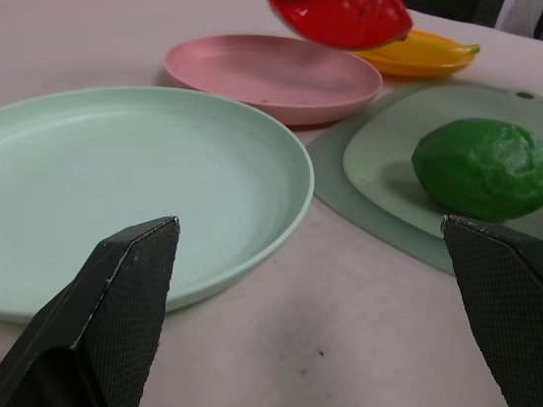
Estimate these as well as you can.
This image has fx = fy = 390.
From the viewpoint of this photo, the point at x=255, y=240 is 180 mm away.
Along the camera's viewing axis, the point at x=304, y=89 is 344 mm out.
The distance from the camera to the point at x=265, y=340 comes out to 146 mm.
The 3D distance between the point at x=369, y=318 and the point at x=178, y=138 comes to 162 mm.
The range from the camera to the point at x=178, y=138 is 250 mm.
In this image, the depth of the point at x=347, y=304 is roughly 163 mm.
